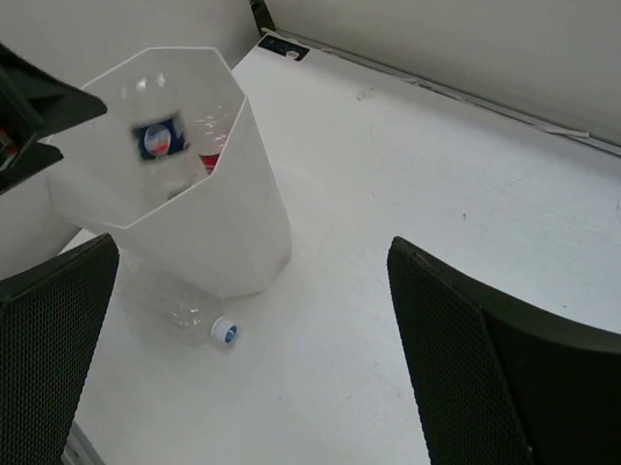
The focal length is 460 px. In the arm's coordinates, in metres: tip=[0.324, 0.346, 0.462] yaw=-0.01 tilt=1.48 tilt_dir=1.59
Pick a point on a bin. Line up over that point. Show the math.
Bin: pixel (201, 224)
Spot straight below the gripper: (385, 422)
Error right in the picture ≈ -0.127 m
Error up in the picture ≈ 0.143 m
Picture right, in the arm's axes = (cos(yaw), sin(yaw)) = (cos(-0.01), sin(-0.01)) = (1.000, -0.010)
Picture up, in the arm's axes = (-sin(yaw), cos(yaw)) = (0.010, 1.000)
Move = error right * picture right + error up * picture up = -0.127 * (1.000, -0.010) + 0.143 * (0.010, 1.000) = (-0.126, 0.144) m
New position = tip + move = (0.324, 0.346) + (-0.126, 0.144) = (0.198, 0.490) m
Length of the move = sqrt((-0.126)^2 + 0.144^2) = 0.191 m
Lined up before moving (within 0.02 m)? 0.191 >= 0.02, so no
